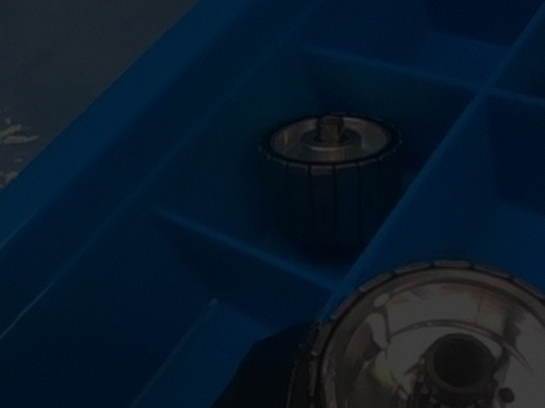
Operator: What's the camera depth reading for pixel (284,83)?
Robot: about 16.1 cm
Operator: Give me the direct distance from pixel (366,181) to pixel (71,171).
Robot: about 6.0 cm
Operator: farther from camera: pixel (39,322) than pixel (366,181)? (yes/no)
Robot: no
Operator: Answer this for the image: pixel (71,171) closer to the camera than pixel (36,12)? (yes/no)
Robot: yes
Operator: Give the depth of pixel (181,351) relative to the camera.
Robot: about 15.0 cm
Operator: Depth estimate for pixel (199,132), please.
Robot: about 14.3 cm
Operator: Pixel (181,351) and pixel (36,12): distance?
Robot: about 21.9 cm
